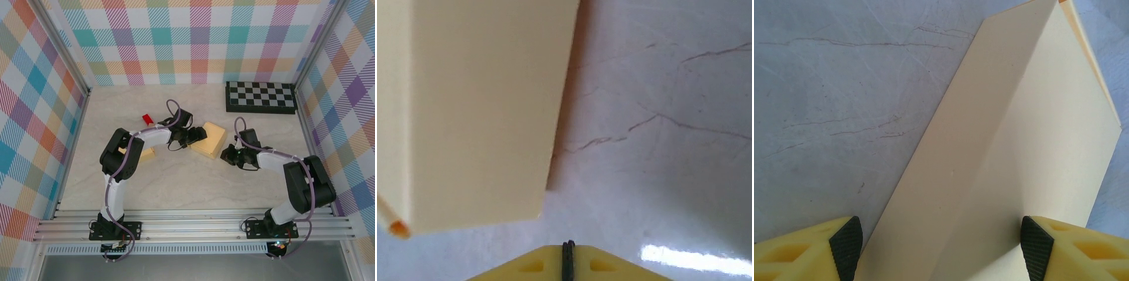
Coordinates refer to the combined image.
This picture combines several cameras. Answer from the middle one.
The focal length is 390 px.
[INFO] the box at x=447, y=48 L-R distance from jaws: left: 2.7 cm
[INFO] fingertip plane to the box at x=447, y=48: 1.9 cm
